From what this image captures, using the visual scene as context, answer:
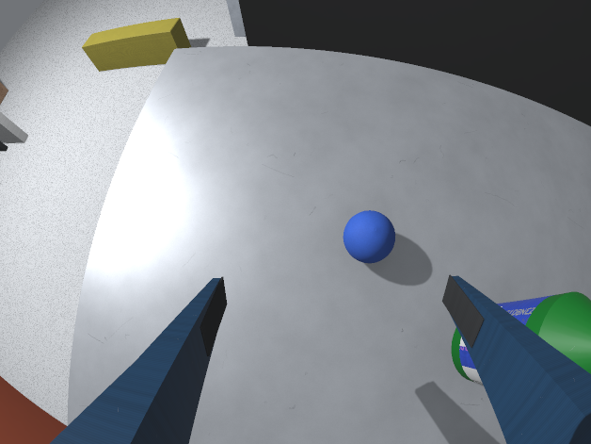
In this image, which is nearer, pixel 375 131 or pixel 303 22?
pixel 375 131

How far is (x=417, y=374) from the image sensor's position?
0.20 m

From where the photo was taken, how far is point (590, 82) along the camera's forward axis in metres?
0.42

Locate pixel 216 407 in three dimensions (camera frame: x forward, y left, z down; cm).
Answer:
(20.2, 6.3, 14.9)

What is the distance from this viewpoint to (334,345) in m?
0.22

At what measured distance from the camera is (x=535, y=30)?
0.39 m

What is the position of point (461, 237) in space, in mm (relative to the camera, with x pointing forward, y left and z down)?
(237, -147, 14)

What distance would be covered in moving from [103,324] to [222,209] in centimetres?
15.8

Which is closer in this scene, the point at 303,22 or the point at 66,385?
the point at 303,22

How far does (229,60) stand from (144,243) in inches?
8.92

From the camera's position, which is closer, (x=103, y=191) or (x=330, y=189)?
(x=330, y=189)

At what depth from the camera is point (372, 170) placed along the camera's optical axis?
0.26m

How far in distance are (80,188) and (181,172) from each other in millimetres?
1513

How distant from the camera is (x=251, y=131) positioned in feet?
0.91

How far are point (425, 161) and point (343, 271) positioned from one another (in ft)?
0.43

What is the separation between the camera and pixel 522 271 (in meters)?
0.22

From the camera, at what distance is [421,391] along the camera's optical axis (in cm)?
19.9
